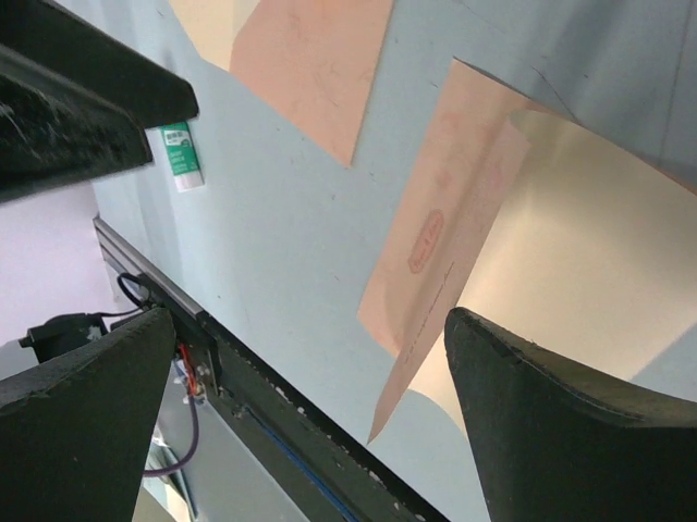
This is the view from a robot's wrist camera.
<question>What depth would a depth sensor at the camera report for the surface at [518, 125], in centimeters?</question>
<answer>Around 15.4 cm.</answer>
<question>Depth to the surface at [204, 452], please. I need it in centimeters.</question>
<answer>Around 61.2 cm.</answer>
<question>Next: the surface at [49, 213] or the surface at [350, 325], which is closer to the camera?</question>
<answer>The surface at [350, 325].</answer>
